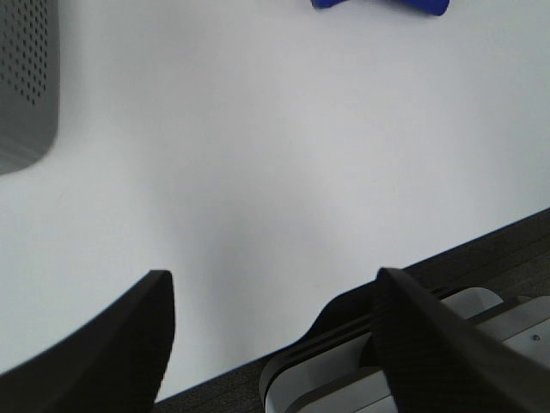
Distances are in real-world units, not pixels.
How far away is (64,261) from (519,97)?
0.486 m

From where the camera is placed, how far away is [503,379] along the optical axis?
68 millimetres

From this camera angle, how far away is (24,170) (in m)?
0.396

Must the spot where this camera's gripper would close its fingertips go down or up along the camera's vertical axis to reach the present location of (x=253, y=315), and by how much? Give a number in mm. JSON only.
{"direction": "down", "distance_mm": 87}

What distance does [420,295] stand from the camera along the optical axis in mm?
99

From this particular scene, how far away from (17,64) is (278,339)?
0.312 metres

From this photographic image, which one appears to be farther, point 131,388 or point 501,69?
point 501,69

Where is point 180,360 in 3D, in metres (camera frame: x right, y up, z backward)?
(-0.082, -0.154, -0.381)

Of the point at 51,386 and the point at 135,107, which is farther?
the point at 135,107

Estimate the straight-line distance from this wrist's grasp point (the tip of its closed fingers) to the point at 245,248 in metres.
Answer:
0.285

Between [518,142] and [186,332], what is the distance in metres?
0.387

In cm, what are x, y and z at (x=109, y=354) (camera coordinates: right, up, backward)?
(-2.9, -3.0, -7.7)

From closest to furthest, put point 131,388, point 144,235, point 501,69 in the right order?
point 131,388 → point 144,235 → point 501,69

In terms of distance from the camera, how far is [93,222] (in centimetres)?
39.4

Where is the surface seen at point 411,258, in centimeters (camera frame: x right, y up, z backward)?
(13.6, -7.0, -41.9)

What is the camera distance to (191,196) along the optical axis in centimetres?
40.7

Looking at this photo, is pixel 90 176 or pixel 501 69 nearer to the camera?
pixel 90 176

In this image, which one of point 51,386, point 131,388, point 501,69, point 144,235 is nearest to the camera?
point 51,386

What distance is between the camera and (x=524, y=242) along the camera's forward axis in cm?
123.1

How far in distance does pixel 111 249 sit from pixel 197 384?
144mm

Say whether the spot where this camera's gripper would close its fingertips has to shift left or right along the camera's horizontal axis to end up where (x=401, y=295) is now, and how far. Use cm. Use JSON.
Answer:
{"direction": "right", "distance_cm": 3.0}

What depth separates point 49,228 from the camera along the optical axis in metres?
0.389

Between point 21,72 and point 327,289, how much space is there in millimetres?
317

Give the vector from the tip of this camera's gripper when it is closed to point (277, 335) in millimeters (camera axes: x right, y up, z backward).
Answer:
(4, -104, -273)

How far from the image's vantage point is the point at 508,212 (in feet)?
1.436

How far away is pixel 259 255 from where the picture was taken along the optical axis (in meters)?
0.404

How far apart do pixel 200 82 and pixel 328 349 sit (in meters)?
0.814
